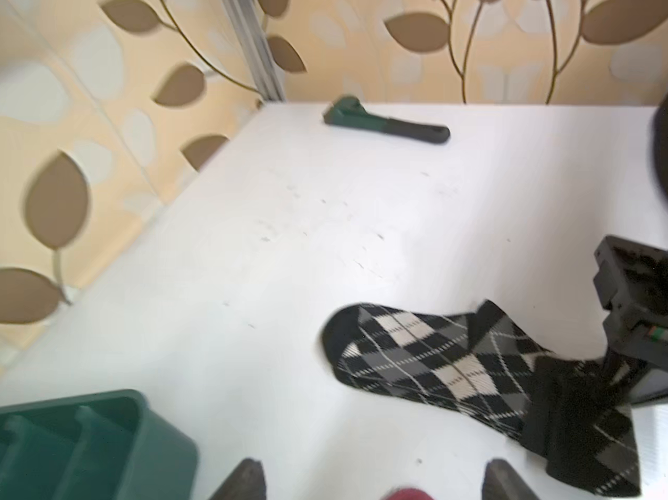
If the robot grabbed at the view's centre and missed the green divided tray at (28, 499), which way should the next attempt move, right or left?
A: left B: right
A
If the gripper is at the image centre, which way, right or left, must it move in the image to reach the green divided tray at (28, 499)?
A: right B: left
B
